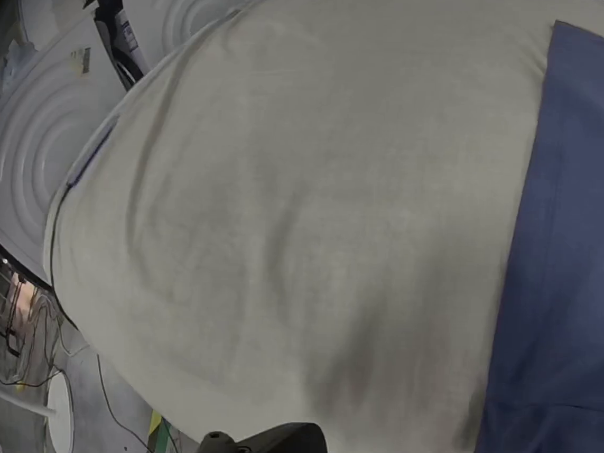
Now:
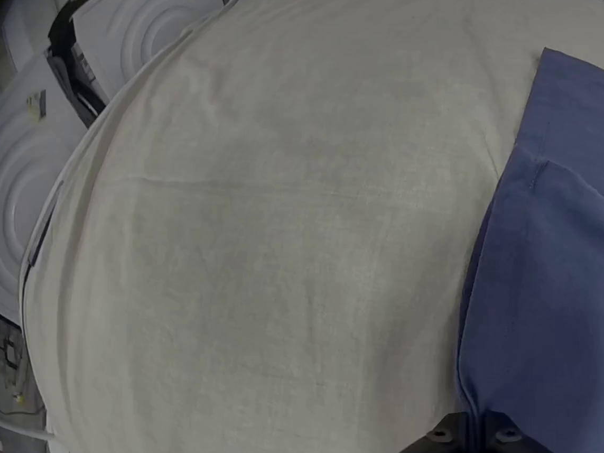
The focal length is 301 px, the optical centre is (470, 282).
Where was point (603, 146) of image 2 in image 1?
[602, 64]
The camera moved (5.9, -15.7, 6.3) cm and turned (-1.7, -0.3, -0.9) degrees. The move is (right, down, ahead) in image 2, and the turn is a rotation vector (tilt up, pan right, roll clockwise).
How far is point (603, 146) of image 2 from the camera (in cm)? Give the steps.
Match in image 1: (602, 64)
Lens distortion: too large to triangulate
Estimated depth ≈ 19.4 cm
